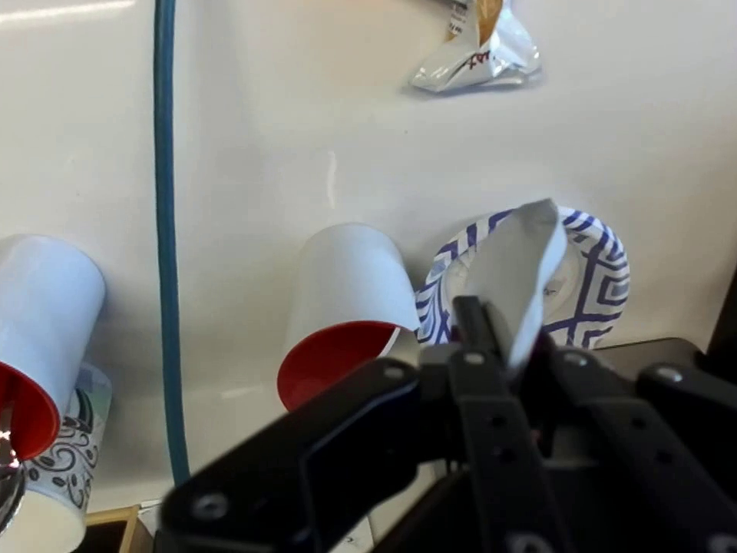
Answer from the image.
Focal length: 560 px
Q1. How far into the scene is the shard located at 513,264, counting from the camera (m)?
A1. 0.157 m

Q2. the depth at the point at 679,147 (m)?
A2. 0.357 m

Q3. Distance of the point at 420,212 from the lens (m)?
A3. 0.371 m

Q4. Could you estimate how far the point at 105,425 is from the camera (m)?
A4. 0.464 m

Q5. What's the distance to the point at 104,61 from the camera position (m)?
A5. 0.301 m

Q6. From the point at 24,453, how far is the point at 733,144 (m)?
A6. 0.463 m

